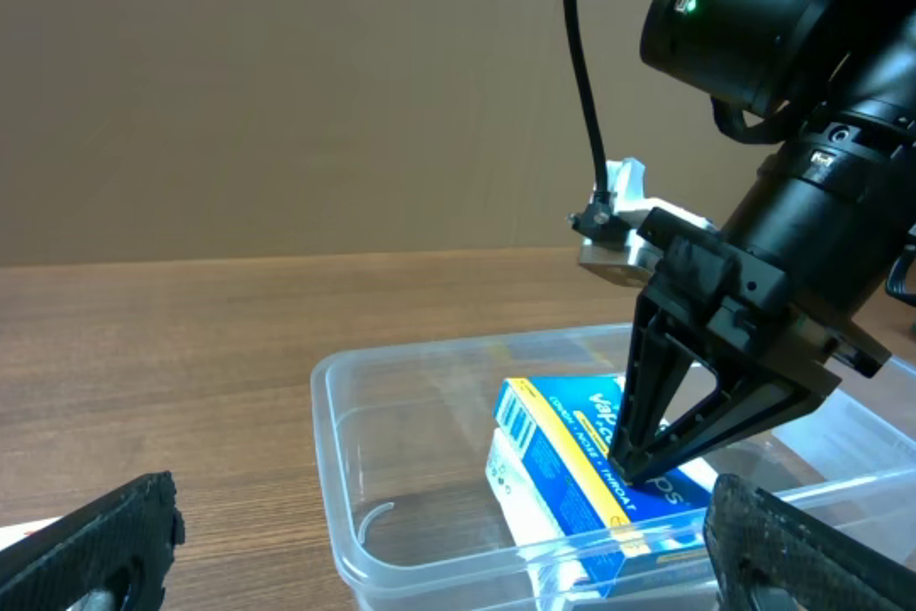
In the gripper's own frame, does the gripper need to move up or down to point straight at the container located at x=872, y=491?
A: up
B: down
B
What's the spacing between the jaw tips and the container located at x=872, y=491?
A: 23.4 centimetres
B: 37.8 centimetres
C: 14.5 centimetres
A
